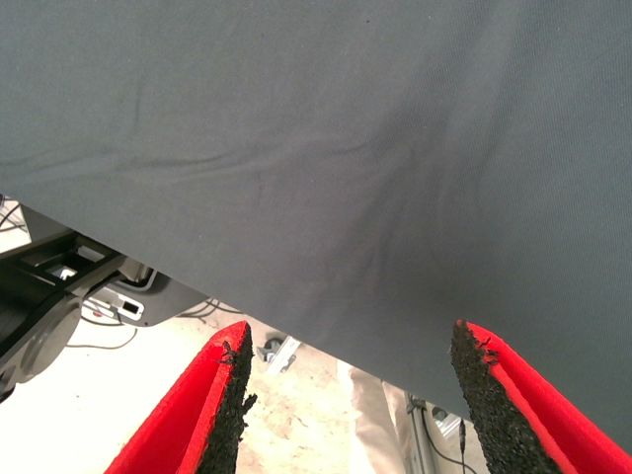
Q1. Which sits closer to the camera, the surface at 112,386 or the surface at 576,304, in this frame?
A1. The surface at 576,304.

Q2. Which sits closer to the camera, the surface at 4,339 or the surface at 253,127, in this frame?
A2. The surface at 253,127.

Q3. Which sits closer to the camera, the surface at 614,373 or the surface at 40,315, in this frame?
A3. The surface at 614,373.

